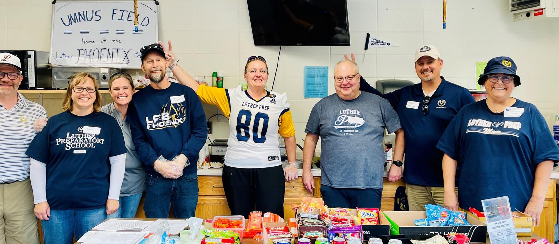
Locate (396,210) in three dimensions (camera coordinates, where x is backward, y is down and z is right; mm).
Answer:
(-3194, 688, 913)

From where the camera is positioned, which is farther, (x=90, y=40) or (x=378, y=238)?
(x=90, y=40)

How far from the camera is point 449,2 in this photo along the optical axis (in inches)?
149

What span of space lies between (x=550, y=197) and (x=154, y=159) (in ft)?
9.74

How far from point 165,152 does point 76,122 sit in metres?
0.55

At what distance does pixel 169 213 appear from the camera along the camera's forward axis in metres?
3.14

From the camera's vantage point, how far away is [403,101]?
9.71ft

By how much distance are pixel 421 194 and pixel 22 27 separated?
12.2 feet

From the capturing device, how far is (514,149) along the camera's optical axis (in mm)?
2271

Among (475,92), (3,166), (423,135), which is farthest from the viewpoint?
(475,92)

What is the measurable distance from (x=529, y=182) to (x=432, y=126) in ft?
2.22

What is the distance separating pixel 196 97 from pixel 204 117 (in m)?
0.14

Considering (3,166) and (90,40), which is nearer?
(3,166)

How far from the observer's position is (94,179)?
2.30 m

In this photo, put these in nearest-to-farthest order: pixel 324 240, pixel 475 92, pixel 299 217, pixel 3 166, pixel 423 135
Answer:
pixel 324 240
pixel 299 217
pixel 3 166
pixel 423 135
pixel 475 92

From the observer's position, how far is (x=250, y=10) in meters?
3.61

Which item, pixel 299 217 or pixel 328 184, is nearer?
pixel 299 217

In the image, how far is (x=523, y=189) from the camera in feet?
7.55

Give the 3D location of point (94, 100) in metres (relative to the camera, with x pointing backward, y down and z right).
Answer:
(-2.36, -0.13, -1.09)

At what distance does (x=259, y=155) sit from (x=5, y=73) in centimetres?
162

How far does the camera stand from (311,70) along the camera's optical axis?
12.4 ft

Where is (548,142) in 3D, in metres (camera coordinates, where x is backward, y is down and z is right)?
(-2.26, 0.11, 1.47)

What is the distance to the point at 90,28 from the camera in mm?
3641
